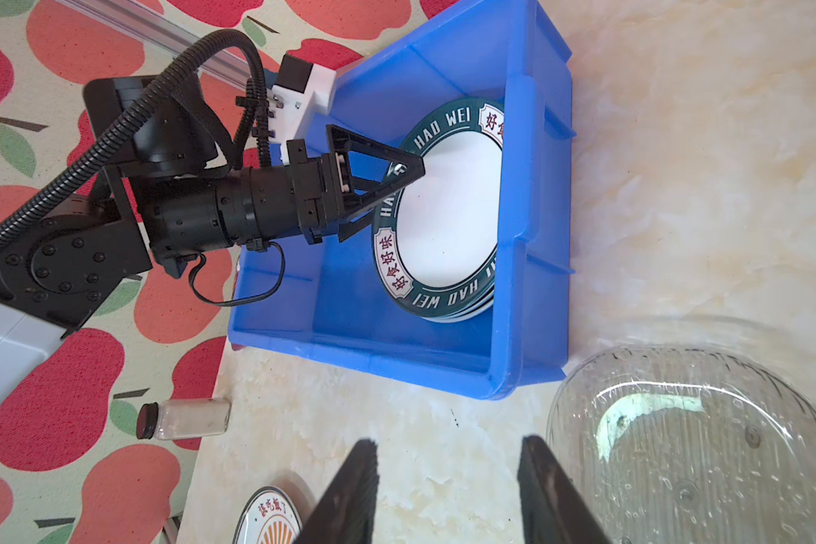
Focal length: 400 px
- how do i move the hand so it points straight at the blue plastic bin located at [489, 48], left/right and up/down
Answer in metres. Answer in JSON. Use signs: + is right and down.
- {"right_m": 0.037, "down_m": -0.068}
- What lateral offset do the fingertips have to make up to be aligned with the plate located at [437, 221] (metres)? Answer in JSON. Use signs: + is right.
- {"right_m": -0.004}
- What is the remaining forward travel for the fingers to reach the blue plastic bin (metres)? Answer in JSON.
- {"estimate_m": 0.272}
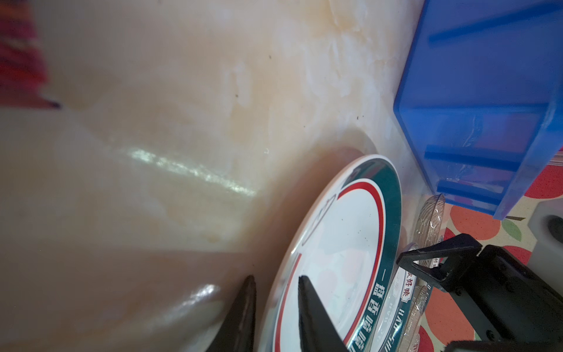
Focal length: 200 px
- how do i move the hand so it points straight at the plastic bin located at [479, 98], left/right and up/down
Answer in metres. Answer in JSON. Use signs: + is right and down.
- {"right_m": 0.143, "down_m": -0.069}
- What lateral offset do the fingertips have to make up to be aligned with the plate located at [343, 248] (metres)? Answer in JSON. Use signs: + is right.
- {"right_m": 0.051}
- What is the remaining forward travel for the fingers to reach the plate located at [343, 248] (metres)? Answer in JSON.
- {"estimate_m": 0.047}
